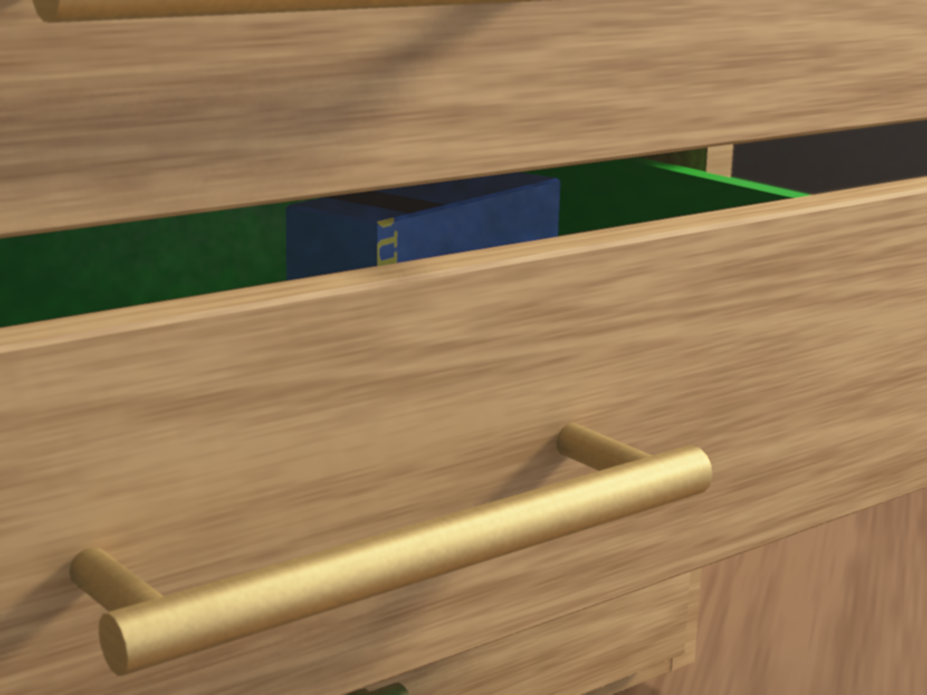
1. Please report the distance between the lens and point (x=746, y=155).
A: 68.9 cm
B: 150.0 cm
B
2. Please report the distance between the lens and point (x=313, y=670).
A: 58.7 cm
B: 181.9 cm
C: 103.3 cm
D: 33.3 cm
D
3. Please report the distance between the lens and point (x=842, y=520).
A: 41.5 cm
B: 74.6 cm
B
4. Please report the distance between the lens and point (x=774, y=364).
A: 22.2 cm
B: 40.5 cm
B
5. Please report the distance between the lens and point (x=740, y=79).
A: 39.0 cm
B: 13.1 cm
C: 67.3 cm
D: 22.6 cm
A
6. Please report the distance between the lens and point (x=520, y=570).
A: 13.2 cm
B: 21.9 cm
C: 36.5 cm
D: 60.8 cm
C
